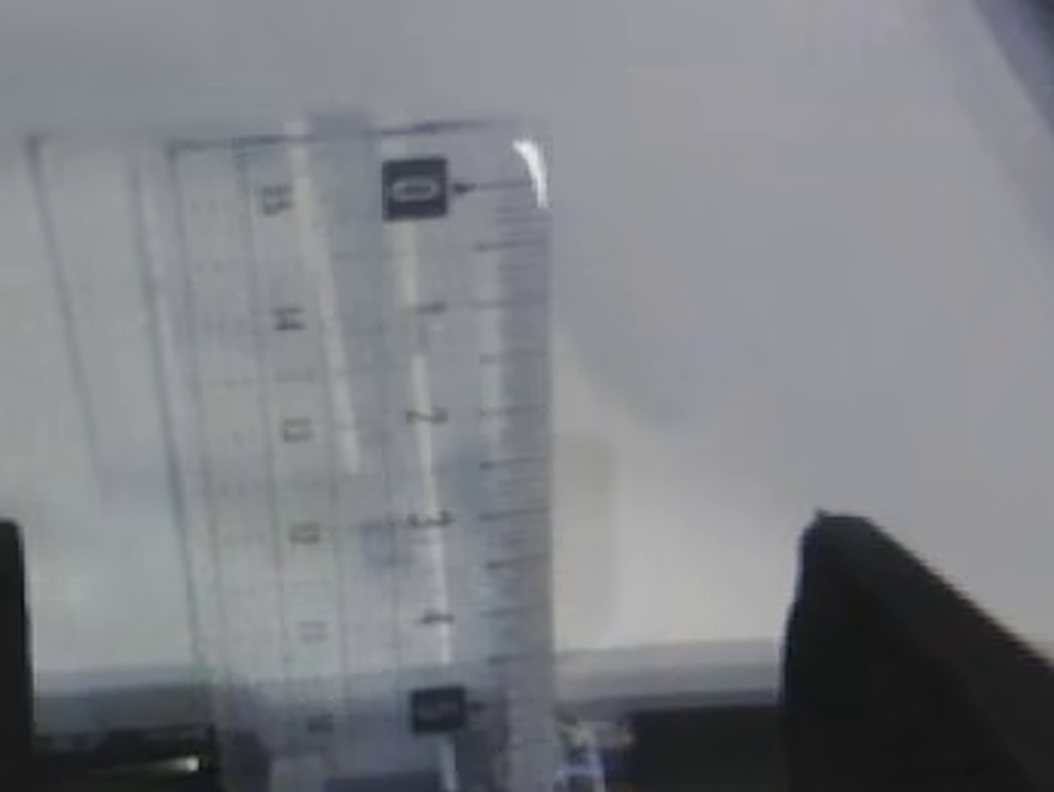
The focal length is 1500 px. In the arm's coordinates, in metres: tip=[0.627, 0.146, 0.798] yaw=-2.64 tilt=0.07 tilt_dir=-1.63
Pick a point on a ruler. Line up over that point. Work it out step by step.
Ruler: pixel (368, 469)
Spot straight below the gripper: (400, 492)
Error right in the image ≈ -0.004 m
Error up in the image ≈ 0.002 m
Image right, in the arm's axes = (cos(yaw), sin(yaw)) = (cos(-2.64), sin(-2.64)) = (-0.877, -0.481)
Image up, in the arm's axes = (-sin(yaw), cos(yaw)) = (0.481, -0.877)
Move = error right × image right + error up × image up = -0.004 × (-0.877, -0.481) + 0.002 × (0.481, -0.877) = (0.004, 0.000) m
New position = tip + move = (0.627, 0.146) + (0.004, 0.000) = (0.631, 0.146) m
Distance to move = √(0.004² + 0.000²) = 0.004 m
Lined up before the move (within 0.02 m)? 0.004 < 0.02, so yes
